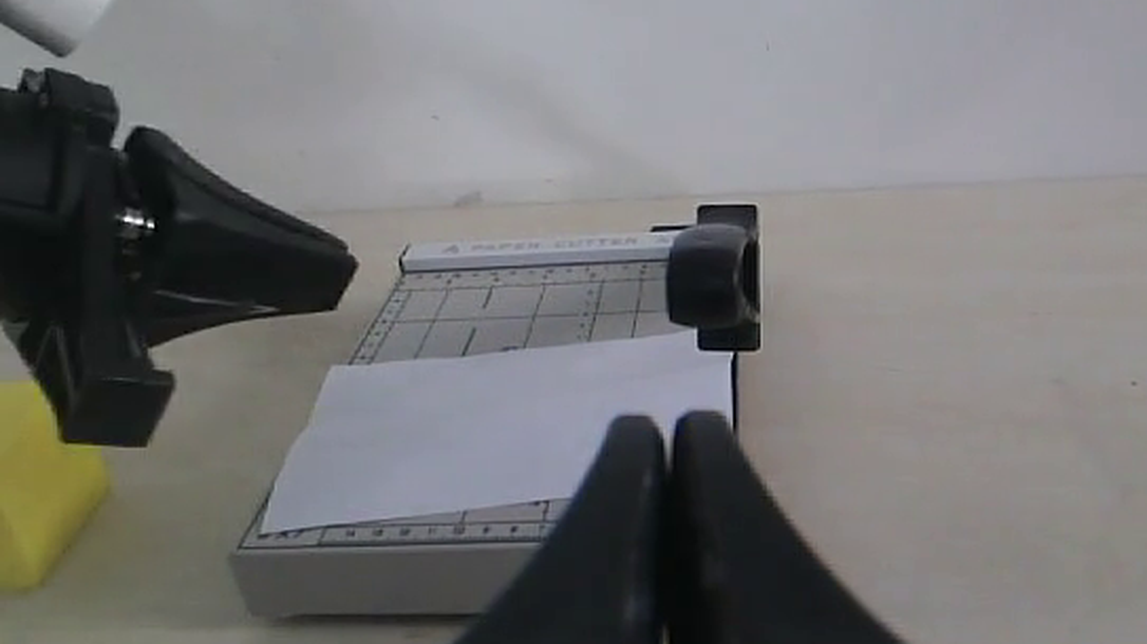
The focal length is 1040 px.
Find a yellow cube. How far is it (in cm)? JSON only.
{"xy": [53, 484], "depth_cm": 44.1}
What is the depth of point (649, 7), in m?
0.643
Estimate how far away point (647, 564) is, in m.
0.086
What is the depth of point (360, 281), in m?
0.637
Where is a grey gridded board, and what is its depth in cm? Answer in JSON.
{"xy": [522, 294], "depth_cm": 52.8}
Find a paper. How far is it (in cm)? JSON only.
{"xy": [415, 438], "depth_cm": 42.8}
